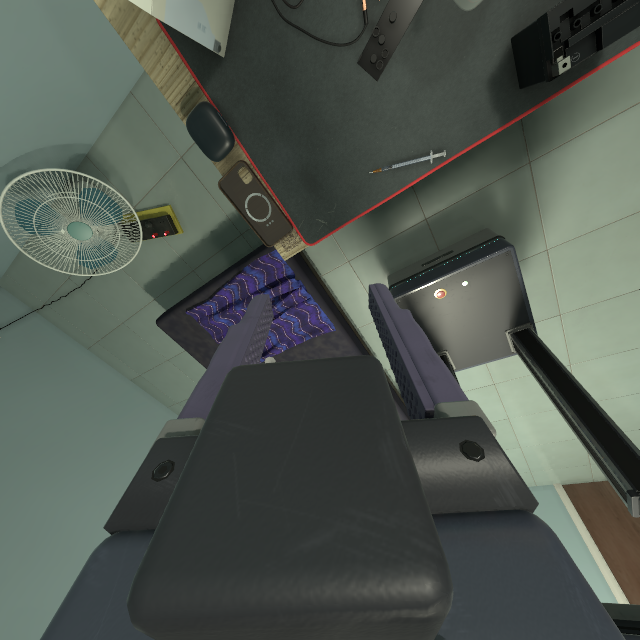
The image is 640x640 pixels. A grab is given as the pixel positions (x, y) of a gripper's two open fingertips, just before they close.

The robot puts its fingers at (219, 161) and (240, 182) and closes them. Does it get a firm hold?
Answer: No

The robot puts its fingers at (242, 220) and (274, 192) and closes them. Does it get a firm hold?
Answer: Yes

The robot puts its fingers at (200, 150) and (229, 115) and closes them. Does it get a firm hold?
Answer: Yes

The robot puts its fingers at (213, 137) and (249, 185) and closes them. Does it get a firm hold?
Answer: No

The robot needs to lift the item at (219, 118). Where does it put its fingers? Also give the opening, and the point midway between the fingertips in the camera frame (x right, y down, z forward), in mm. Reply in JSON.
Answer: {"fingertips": [[192, 107], [234, 156]], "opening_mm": 89, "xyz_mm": [-179, -315, 429]}

